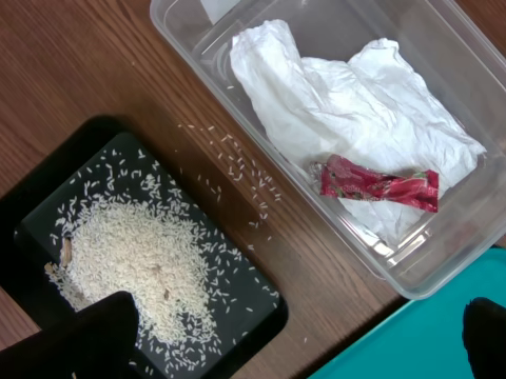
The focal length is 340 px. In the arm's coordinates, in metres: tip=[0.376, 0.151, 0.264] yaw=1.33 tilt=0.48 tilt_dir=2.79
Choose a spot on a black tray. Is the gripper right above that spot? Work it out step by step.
Black tray: pixel (10, 242)
Where the gripper would land: (286, 226)
Error right in the picture ≈ -0.287 m
Error up in the picture ≈ -0.017 m
Picture right, in the arm's axes = (cos(yaw), sin(yaw)) = (cos(1.33), sin(1.33)) = (0.238, 0.971)
Picture up, in the arm's axes = (-sin(yaw), cos(yaw)) = (-0.971, 0.238)
Move = error right × picture right + error up × picture up = -0.287 × (0.238, 0.971) + (-0.017) × (-0.971, 0.238) = (-0.052, -0.283) m
Target = tip + move = (0.376, 0.151) + (-0.052, -0.283) = (0.324, -0.132) m
Length of the move = √((-0.052)² + (-0.283)²) = 0.288 m
Lined up (within 0.02 m)? 0.288 ≥ 0.02, so no
